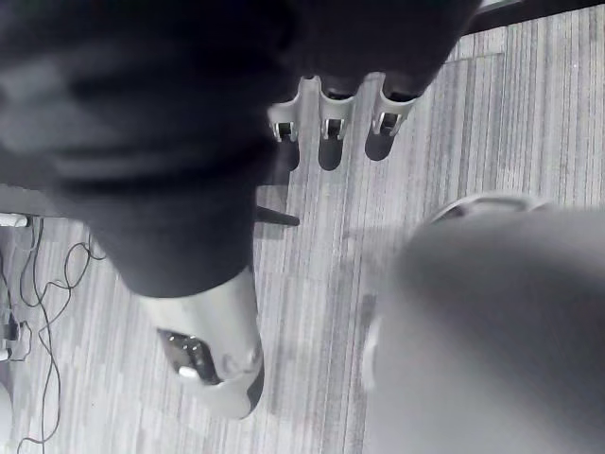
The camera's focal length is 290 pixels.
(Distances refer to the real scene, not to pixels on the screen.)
**How long would a straight line from the spot at pixel x=66, y=248 to the spot at pixel x=212, y=431 be?**
About 100.2 cm

**What's the as-the-crow-flies distance from the spot at pixel x=598, y=90 to the spot at pixel x=450, y=159?**
About 24.4 cm

**Does the camera see the spot at pixel x=276, y=189 at a greater distance than the spot at pixel x=598, y=90?**
Yes

**Ranking the spot at pixel x=602, y=157 and the spot at pixel x=81, y=345 by distance from the camera, which comes out farther?**
The spot at pixel x=81, y=345

**Tell me how far into the scene the spot at pixel x=450, y=159 sits, measured from the camera.**
About 57.0 cm

**Estimate the camera's range to the spot at pixel x=212, y=431.**
About 76.3 cm

**I'd like the distance from the camera to the spot at pixel x=66, y=248.**
About 122.9 cm

